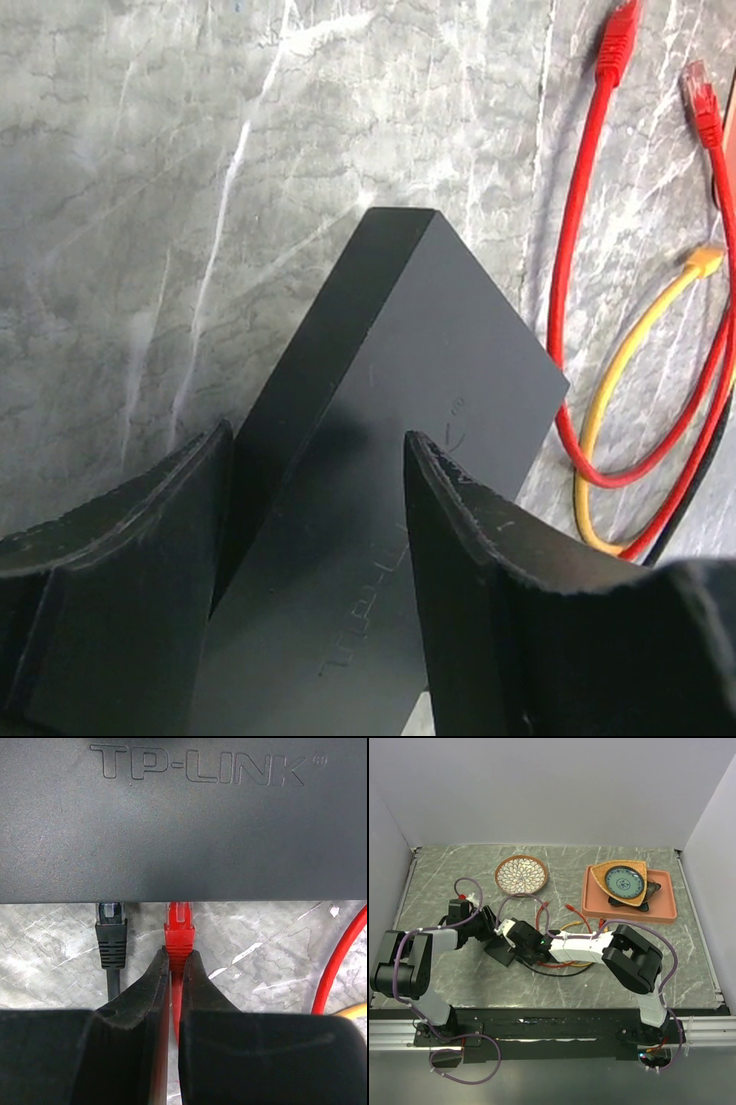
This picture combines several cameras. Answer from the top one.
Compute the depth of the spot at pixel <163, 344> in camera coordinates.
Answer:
5.3 inches
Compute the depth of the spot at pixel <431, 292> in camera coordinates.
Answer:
6.1 inches
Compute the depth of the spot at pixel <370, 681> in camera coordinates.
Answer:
6.8 inches
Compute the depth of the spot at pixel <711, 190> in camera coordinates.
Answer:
13.1 inches
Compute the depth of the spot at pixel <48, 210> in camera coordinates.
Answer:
4.5 inches
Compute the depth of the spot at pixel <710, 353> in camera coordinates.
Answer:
15.0 inches
